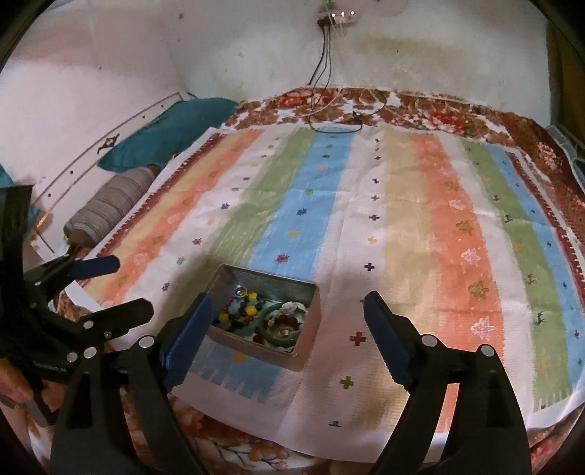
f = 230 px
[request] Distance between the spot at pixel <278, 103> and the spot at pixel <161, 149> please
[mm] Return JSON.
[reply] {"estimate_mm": 569}
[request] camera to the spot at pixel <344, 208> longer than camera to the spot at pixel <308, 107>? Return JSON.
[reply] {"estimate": false}
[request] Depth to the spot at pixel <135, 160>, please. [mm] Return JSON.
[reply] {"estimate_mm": 711}
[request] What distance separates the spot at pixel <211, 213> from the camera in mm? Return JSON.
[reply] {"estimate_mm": 489}
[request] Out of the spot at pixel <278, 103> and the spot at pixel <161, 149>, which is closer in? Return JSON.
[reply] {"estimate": "spot at pixel <161, 149>"}
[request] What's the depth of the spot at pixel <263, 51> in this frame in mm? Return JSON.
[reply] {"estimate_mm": 802}
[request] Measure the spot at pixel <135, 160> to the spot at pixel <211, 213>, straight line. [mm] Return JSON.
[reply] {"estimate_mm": 570}
